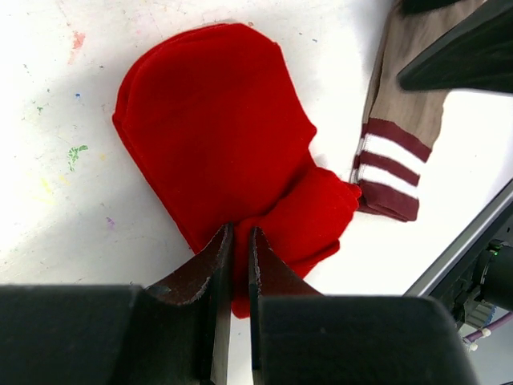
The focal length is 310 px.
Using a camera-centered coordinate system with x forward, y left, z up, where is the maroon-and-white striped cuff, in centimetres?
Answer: (20.6, -8.9, 2.3)
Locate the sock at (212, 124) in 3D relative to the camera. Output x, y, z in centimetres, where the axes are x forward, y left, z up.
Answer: (13.2, 1.8, 2.9)
